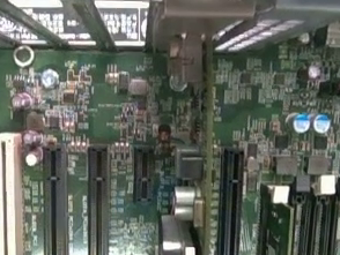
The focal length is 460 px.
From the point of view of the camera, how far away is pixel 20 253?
20.5cm

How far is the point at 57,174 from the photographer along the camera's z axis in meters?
0.208

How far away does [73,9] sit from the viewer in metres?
0.117

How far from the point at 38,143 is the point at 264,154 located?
10.4cm

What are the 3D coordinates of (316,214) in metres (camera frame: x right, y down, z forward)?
(0.070, 0.041, 0.216)

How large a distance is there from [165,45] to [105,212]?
0.082 m

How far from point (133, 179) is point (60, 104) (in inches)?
1.89

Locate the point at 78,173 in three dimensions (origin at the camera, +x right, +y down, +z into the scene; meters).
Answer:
(-0.043, 0.022, 0.211)

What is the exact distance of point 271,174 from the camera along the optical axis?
21.6cm

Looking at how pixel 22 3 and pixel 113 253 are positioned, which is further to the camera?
pixel 113 253

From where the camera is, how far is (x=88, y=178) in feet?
0.693

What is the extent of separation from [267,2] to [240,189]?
12.1 cm

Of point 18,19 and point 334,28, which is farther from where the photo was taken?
point 334,28

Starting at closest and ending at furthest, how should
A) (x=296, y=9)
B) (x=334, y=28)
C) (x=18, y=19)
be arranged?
(x=296, y=9)
(x=18, y=19)
(x=334, y=28)

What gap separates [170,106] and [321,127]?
0.069 m

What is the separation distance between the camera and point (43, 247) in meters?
0.211

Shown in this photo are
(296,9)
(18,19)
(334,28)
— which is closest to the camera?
(296,9)

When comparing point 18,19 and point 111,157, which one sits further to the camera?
point 111,157

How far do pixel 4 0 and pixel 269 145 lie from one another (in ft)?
0.469

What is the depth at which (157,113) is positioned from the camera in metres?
0.212

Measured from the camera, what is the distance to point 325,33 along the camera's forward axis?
0.199 meters

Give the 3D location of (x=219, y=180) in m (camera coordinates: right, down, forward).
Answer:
(0.023, 0.025, 0.212)

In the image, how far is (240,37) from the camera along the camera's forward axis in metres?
0.150
